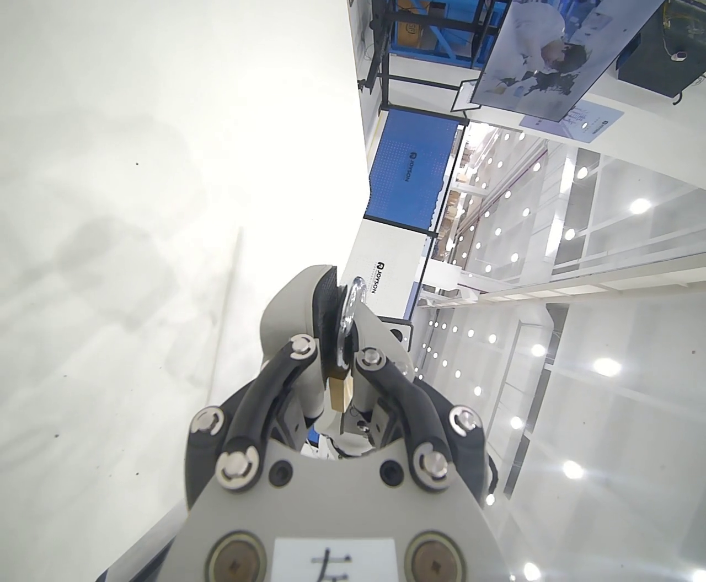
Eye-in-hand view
Input: How far away from the viewer does pixel (83, 526) sit? Use meters. Return JSON.
Output: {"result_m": 0.16}
Input: Depth of pixel (488, 329) from the viewer? Use meters. Return JSON.
Output: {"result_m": 5.59}
Input: Compute the depth of pixel (456, 283) in camera coordinates. Use meters. Return JSON.
Output: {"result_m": 5.88}
